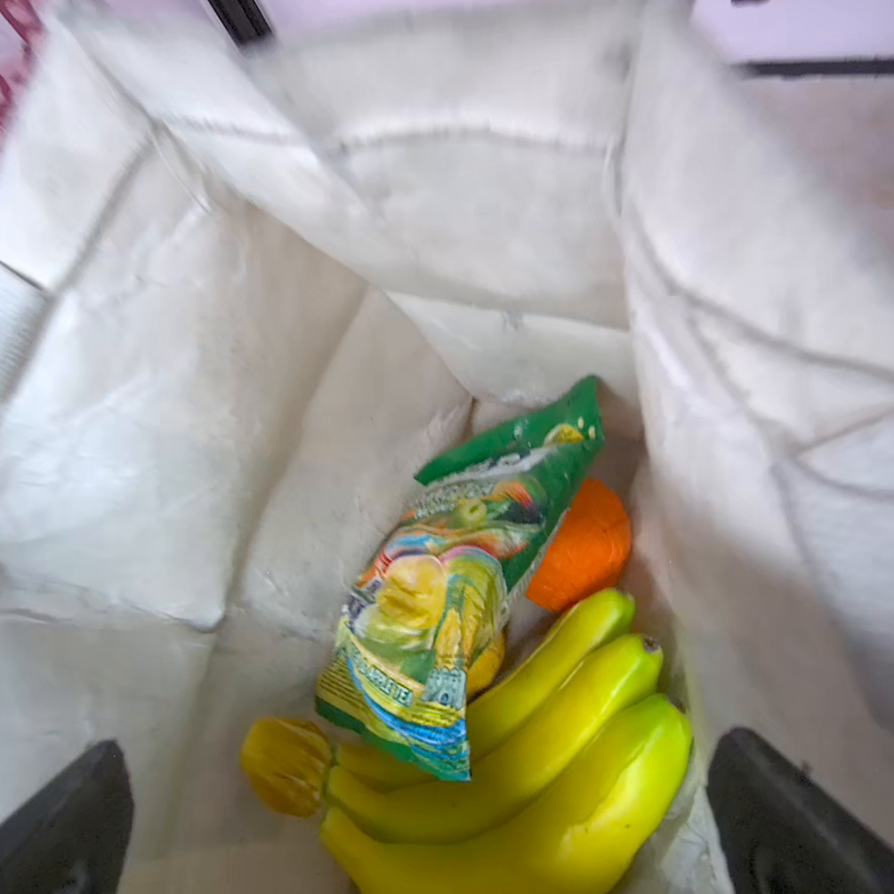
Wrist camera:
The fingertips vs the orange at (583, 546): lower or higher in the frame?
lower
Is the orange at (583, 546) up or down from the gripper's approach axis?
down
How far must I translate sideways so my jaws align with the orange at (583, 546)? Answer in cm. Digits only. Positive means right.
+8.1
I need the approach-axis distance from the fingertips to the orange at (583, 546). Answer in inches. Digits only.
6.7
